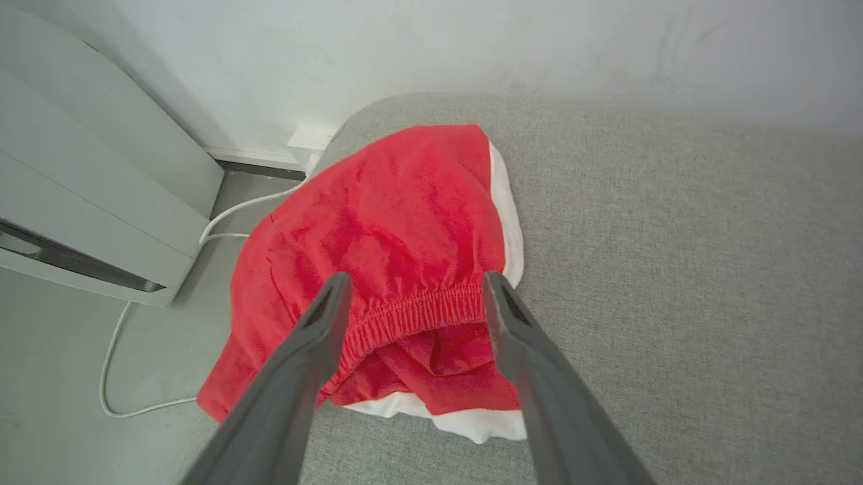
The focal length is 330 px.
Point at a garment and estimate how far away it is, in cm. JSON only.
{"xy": [377, 229], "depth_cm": 19.5}
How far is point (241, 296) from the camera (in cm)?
19.4
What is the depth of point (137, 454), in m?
0.579
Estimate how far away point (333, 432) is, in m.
0.186
